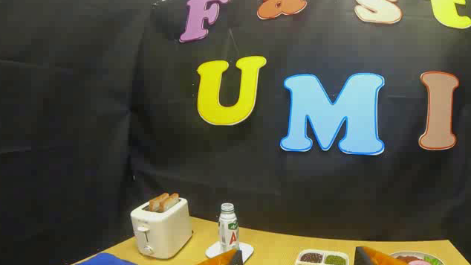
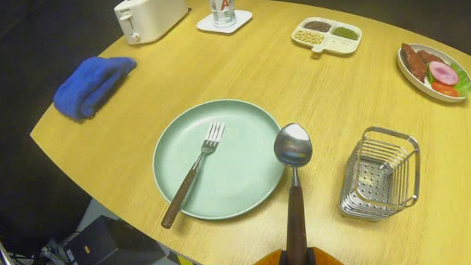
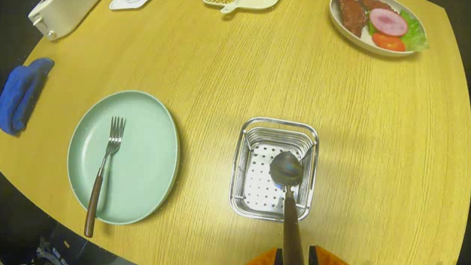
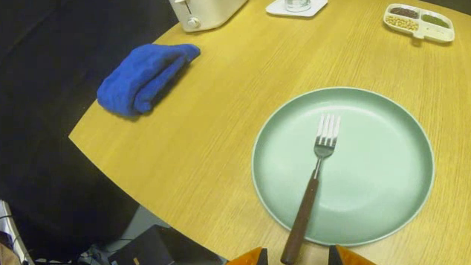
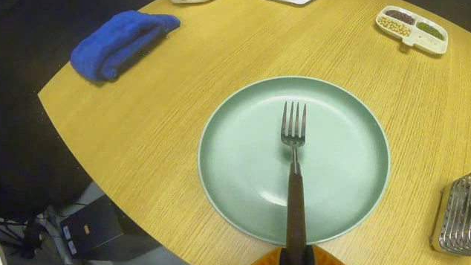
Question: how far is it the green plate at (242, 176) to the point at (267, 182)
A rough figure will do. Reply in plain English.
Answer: About 28 millimetres apart.

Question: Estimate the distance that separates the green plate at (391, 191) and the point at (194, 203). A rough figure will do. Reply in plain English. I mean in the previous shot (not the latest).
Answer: 238 millimetres

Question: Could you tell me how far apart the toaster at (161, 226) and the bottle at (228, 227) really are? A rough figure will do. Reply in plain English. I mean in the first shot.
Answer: The distance is about 202 millimetres.

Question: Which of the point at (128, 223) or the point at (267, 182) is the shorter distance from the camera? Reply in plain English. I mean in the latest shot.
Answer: The point at (267, 182) is closer to the camera.

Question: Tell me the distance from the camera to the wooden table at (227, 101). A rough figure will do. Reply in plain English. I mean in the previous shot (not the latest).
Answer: The wooden table at (227, 101) sits about 389 millimetres away.

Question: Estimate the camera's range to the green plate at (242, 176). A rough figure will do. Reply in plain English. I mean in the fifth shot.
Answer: I'd estimate 259 millimetres.

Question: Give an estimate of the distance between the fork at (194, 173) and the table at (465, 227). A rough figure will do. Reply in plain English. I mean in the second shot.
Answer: My estimate is 434 millimetres.

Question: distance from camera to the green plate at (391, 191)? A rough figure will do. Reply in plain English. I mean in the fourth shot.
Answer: Close to 215 millimetres.

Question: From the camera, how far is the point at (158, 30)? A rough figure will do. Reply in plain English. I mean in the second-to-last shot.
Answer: Estimated at 991 millimetres.

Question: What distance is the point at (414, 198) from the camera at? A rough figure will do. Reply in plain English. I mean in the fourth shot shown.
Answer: Looks like 193 millimetres.

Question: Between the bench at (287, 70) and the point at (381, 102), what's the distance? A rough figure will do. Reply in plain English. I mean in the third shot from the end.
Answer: I'd say 158 millimetres.

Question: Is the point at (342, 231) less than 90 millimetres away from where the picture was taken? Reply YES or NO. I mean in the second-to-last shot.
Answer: NO.

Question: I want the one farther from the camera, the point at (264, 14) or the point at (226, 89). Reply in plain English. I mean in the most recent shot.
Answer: The point at (264, 14), by depth.

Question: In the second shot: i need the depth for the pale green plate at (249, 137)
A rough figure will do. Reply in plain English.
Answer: Depth: 386 millimetres.

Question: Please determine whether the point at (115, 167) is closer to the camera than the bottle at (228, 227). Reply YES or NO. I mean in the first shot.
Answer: NO.

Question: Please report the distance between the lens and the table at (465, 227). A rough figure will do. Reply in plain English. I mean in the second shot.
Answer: I'd estimate 219 millimetres.

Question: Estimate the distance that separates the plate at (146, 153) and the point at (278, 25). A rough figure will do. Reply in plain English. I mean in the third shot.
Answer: About 332 millimetres.

